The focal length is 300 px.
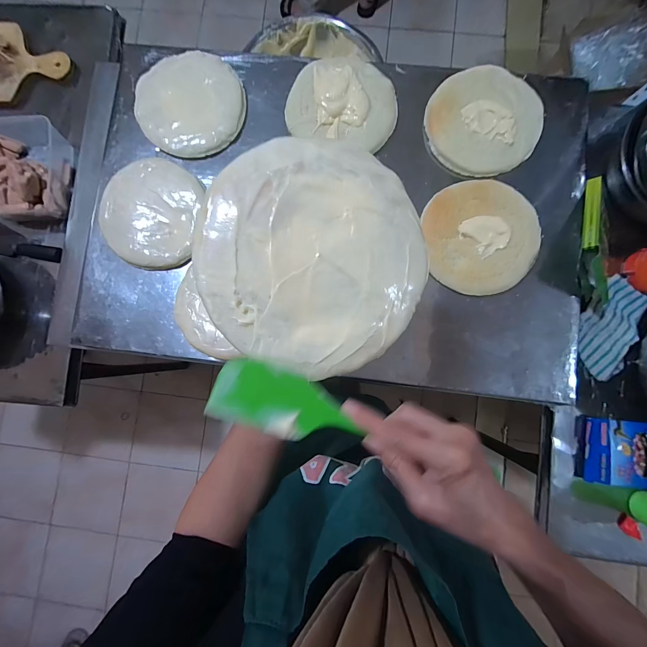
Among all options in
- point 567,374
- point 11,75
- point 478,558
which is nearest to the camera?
point 478,558

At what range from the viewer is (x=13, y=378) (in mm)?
632

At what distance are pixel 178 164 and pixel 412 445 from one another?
24.27 inches

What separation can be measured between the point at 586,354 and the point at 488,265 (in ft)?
0.913

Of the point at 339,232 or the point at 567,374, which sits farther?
the point at 567,374

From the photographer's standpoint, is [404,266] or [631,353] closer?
[404,266]

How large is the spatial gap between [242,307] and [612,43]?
68.68 inches

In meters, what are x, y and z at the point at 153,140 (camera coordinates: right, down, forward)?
(-0.317, -0.342, 0.565)

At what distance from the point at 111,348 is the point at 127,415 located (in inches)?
37.93

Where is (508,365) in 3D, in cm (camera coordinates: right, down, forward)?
(31.8, 7.2, 52.1)

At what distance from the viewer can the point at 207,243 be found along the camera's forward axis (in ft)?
0.789

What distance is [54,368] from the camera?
0.626 m

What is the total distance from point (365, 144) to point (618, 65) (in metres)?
1.299

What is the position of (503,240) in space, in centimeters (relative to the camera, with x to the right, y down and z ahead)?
(30.5, -14.2, 51.4)

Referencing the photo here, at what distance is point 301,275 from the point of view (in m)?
0.252

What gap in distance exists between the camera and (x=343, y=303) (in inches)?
10.24

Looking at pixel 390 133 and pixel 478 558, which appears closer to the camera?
pixel 478 558

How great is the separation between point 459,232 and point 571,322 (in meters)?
0.253

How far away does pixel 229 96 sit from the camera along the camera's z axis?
0.568m

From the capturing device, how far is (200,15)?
1.403 meters

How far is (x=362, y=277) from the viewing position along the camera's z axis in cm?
25.9

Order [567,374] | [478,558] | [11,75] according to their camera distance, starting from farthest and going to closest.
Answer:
[11,75] > [567,374] > [478,558]

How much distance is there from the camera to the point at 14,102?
2.242 ft
